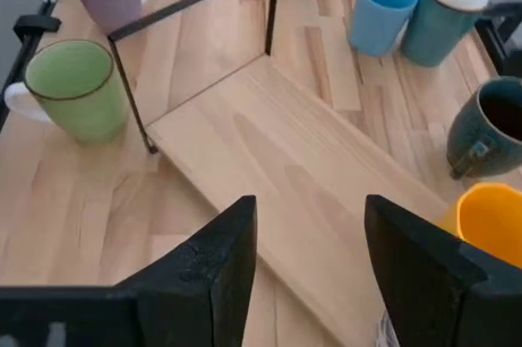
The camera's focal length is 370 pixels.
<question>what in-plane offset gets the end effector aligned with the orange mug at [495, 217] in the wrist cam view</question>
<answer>Right 19.0 centimeters and down 12.7 centimeters.</answer>
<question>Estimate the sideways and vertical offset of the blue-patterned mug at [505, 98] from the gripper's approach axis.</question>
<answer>Right 27.1 centimeters and down 5.0 centimeters.</answer>
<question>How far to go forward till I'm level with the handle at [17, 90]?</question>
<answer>28.1 centimeters.</answer>
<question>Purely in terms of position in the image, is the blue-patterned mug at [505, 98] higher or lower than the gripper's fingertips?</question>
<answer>Higher.</answer>
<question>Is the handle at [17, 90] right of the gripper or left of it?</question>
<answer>Left.</answer>
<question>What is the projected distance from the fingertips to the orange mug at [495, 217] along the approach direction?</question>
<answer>20.0 centimeters.</answer>
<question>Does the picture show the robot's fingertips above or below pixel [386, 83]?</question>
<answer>Below.</answer>
